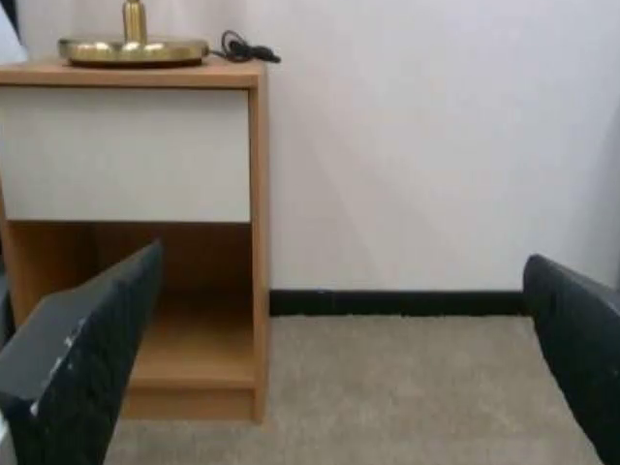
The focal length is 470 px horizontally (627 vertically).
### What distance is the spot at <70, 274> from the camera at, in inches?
That's 35.0 in.

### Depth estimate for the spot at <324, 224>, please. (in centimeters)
Looks like 106.2 cm.

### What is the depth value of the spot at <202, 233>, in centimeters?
Maybe 103.4 cm.

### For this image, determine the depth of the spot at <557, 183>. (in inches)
About 41.8 in from the camera.

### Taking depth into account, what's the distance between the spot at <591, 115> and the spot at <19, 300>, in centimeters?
It's about 113.7 cm.

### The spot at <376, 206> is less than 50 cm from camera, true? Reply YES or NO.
NO

